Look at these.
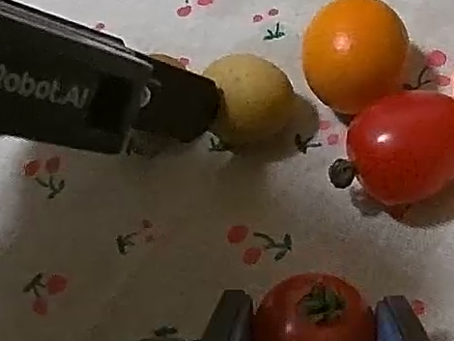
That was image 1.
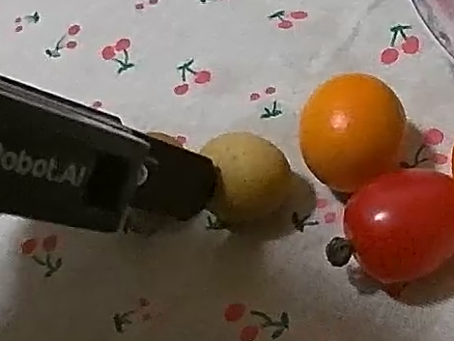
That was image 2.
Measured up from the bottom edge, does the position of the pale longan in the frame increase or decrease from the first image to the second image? decrease
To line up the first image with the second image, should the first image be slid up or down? down
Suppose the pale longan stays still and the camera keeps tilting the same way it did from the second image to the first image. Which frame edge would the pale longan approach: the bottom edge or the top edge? the top edge
